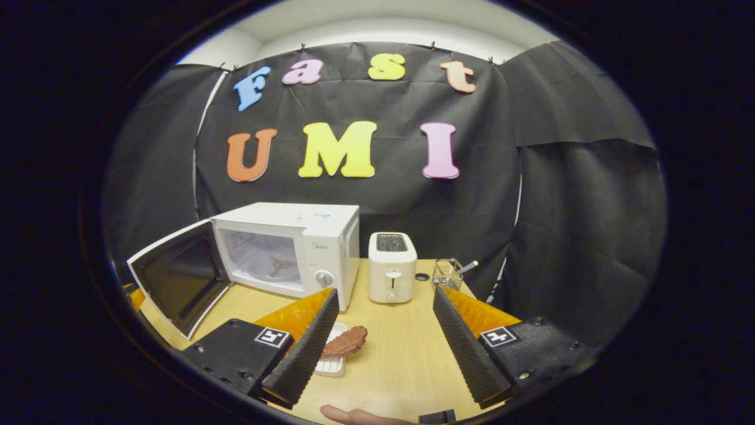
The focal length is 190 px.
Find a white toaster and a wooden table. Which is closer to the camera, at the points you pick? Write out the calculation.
White toaster: at (391, 267), depth ≈ 45.8 cm
Wooden table: at (407, 353), depth ≈ 28.4 cm
Depths: 28.4 < 45.8
Answer: wooden table
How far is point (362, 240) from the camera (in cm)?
87.2
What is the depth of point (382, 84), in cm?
72.3
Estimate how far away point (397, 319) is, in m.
0.407
